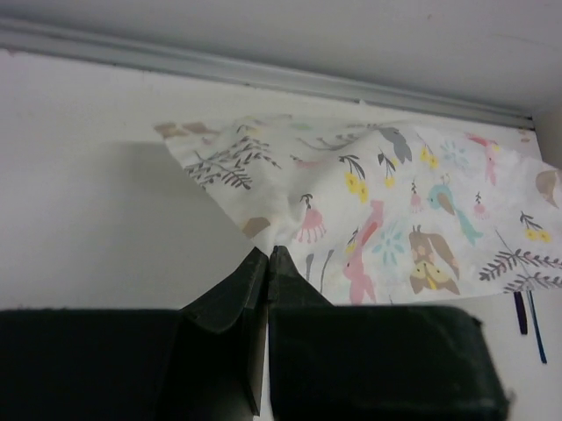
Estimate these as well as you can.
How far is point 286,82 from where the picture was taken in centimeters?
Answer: 56 cm
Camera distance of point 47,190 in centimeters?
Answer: 40 cm
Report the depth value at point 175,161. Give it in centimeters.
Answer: 46 cm
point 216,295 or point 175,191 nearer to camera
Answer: point 216,295
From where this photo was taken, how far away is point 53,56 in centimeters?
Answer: 44 cm
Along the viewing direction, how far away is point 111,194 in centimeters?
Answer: 42 cm
